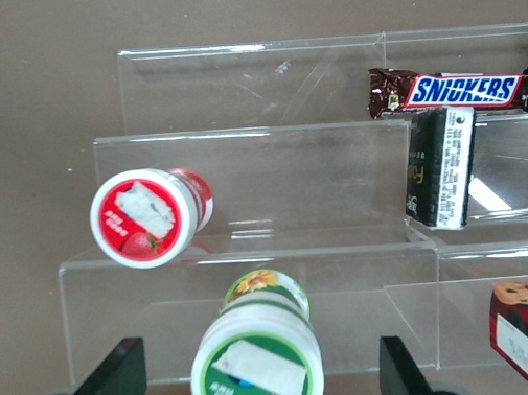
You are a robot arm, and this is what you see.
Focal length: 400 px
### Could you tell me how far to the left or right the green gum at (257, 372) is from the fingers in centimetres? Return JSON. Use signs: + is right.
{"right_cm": -0.3}

